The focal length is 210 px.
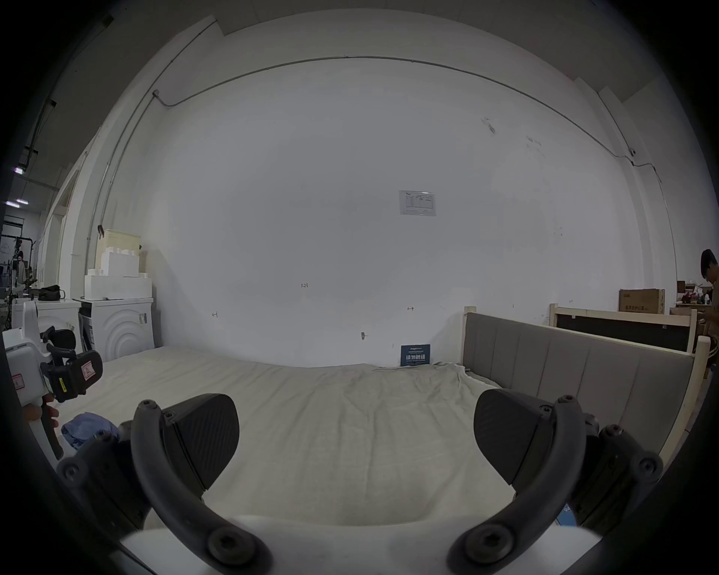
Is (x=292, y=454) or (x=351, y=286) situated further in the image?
(x=351, y=286)

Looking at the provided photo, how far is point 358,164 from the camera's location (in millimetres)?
1204

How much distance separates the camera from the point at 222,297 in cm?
119.9

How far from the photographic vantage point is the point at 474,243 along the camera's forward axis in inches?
47.07

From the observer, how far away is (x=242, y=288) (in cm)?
119.9

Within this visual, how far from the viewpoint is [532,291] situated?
46.66 inches

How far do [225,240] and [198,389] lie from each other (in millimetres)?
950

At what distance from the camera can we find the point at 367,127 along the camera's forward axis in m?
1.205

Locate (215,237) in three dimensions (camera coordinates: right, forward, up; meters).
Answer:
(-0.979, 1.204, 0.343)

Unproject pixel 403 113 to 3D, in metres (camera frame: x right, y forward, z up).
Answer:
(0.318, 1.204, 1.287)

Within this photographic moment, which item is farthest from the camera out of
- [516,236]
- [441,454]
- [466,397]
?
[516,236]

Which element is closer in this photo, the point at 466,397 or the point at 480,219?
the point at 466,397

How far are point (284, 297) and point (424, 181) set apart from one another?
1119 millimetres

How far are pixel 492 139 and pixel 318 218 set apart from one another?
149.9 centimetres

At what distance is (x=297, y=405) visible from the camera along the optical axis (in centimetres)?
68.0

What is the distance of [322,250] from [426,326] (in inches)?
29.57

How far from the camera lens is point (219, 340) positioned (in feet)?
3.912

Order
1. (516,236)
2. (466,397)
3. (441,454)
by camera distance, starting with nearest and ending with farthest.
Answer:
1. (441,454)
2. (466,397)
3. (516,236)

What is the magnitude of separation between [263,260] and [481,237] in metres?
1.368

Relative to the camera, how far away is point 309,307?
3.924 ft

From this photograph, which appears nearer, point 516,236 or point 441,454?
point 441,454

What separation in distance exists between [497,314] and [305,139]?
1742mm

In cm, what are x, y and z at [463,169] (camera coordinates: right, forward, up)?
(71.0, 119.8, 81.5)
